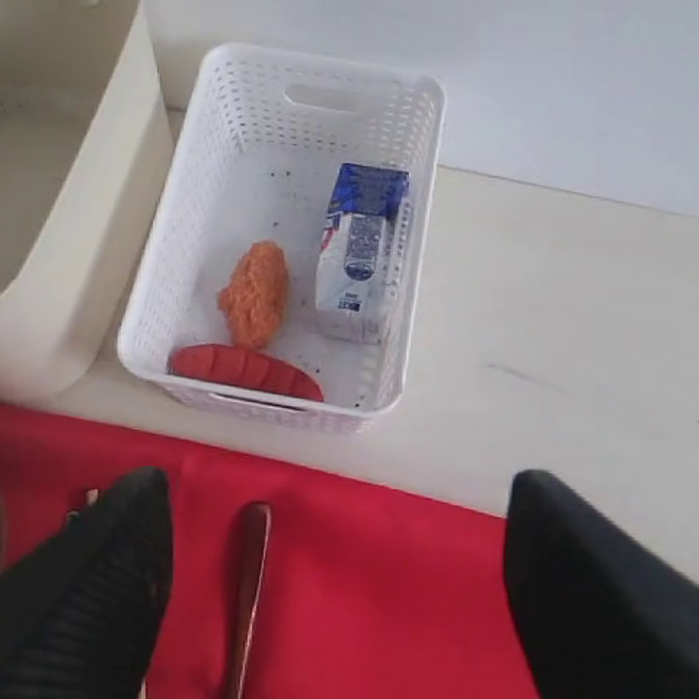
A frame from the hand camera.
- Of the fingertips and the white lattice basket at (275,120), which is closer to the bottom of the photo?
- The fingertips.
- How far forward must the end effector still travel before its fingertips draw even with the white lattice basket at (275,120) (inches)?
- Approximately 15.6 inches.
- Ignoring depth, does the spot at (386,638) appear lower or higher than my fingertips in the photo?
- Lower.
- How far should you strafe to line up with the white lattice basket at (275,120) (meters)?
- Left 0.037 meters.
